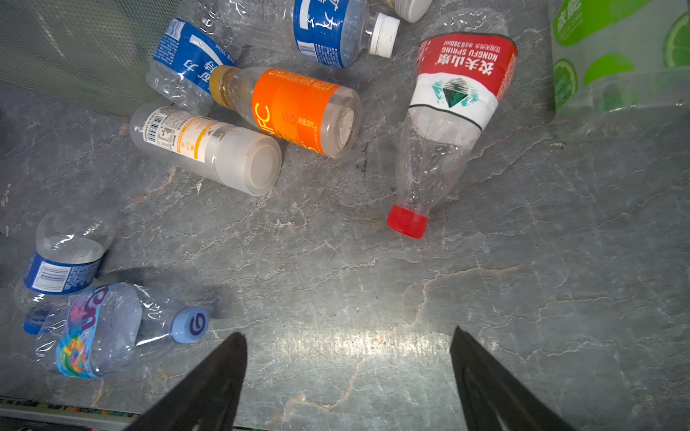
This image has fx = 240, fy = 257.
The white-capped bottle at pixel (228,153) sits 22 centimetres from the camera.
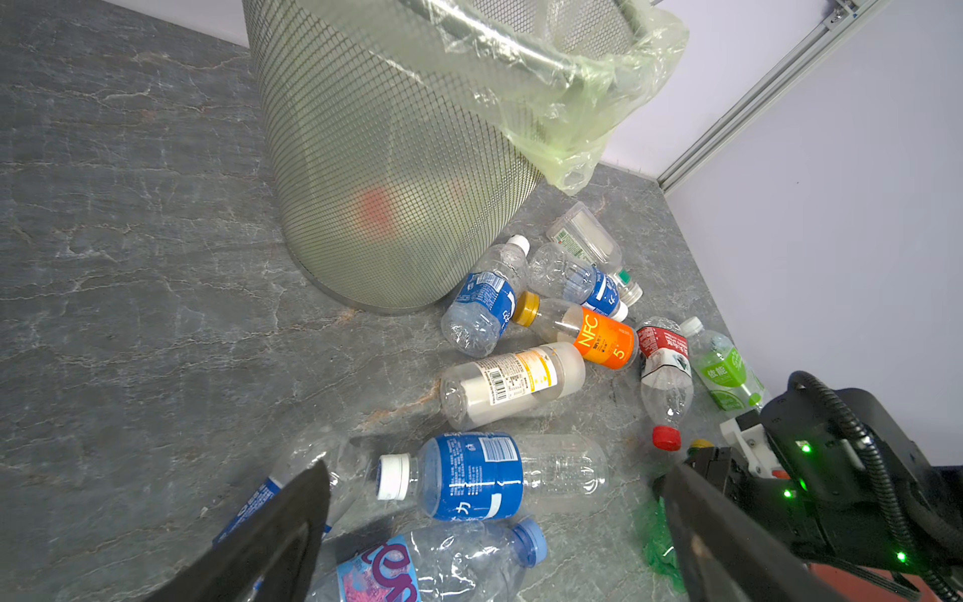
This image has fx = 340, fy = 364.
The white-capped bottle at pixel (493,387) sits 32 centimetres from the camera.
